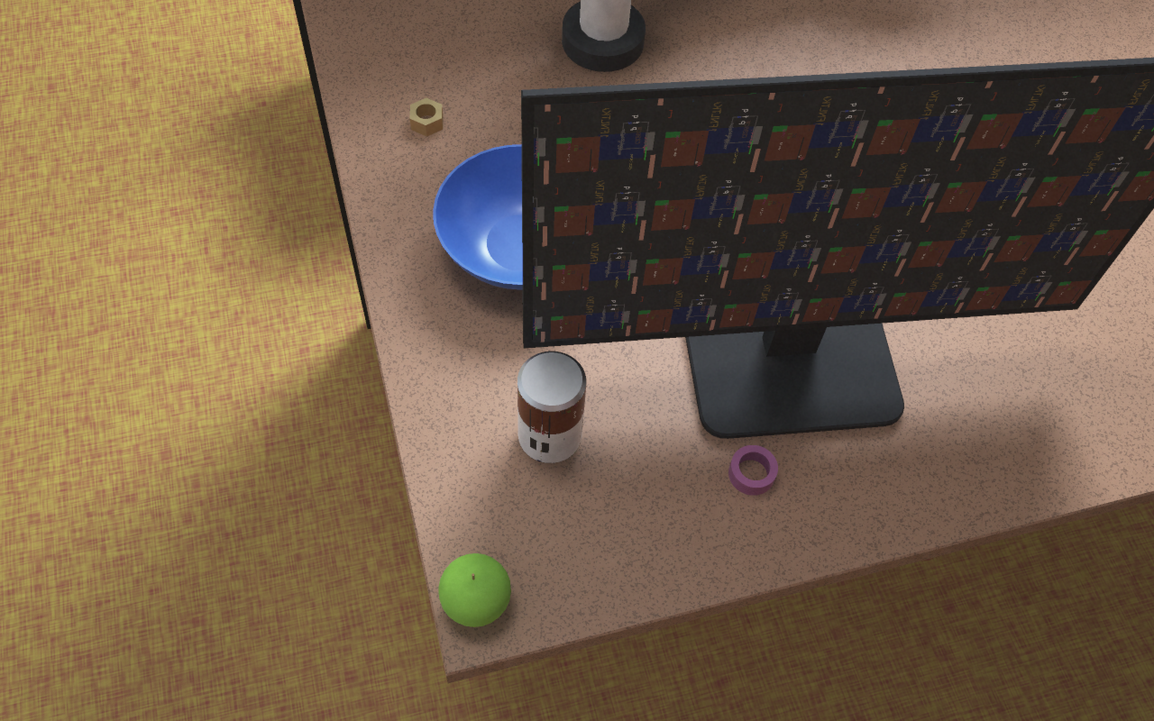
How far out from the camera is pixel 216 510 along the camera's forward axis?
2.04 m

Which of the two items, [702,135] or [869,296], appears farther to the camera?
[869,296]

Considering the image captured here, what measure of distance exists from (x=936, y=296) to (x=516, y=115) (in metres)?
0.56

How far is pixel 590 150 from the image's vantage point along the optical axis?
90.8 cm

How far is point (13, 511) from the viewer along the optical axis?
2.02 metres

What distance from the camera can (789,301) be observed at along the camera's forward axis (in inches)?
44.66

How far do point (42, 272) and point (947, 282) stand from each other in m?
1.83

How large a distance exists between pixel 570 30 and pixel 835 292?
0.54 m

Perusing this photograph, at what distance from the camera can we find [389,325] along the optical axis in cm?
126.0

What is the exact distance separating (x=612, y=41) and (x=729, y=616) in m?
1.02

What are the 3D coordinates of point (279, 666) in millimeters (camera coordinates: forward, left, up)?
(1904, 491, -506)

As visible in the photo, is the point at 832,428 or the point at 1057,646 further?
the point at 1057,646

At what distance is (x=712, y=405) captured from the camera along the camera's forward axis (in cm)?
121.4

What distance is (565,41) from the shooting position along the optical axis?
4.779 feet

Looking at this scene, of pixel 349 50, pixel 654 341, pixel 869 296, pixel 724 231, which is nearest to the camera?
pixel 724 231

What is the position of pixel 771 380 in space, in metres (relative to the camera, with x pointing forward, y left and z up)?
(1.231, -0.208, -0.022)

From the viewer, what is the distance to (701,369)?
1235 millimetres

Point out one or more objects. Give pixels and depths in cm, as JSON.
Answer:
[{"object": "nut", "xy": [424, 110], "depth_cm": 140.7}]
